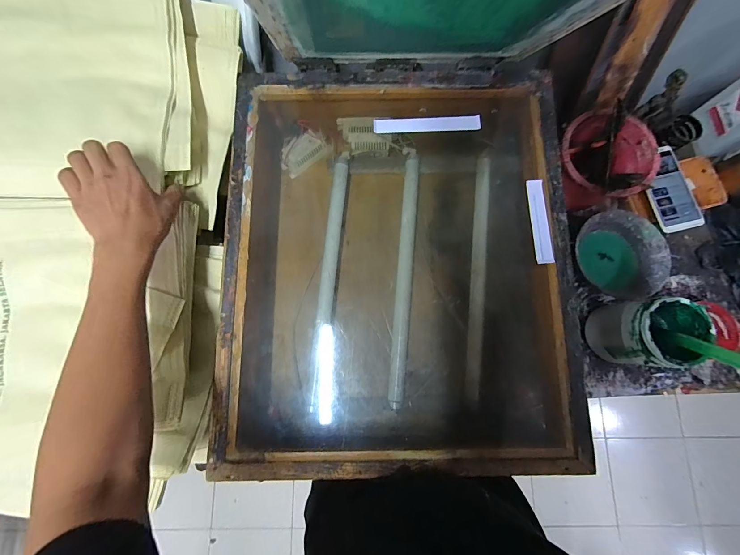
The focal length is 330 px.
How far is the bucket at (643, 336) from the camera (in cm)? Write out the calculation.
Opposite edges: (583, 331), (715, 331)
Physical size ≈ 20.8 cm
Apparent size = 715 - 583 = 132 px
Depth = focal length × physical size / apparent size = 330 × 20.8 / 132 = 52.0 cm
